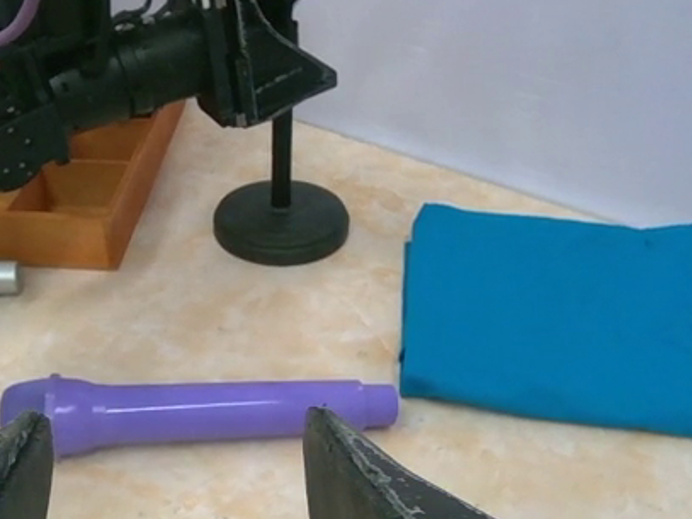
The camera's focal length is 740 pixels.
[request] What's the straight distance from point (33, 310) over to point (113, 244)? Give it in millimetres. A rough figure will do.
[reply] 81 millimeters
[request] Calculate the distance from point (209, 147) to point (243, 220). Give it in millimetres. A rough figure will do.
[reply] 169 millimeters
[request] Which is closer to where the photo was taken from, point (243, 220) or point (33, 310)?
[reply] point (33, 310)
[request] In this picture, how far from the camera is point (442, 399)? Give it in millimetres. A rough figure will do.
[reply] 469 millimeters
[request] Point (209, 147) closer than point (505, 467)? Return a boolean.
[reply] false
[request] distance from camera to point (213, 109)? Give it in millimetres. A rough figure will do.
[reply] 507 millimeters
[request] Give me the depth of point (113, 244). Give it in millimetres. A rough figure will do.
[reply] 553 millimeters
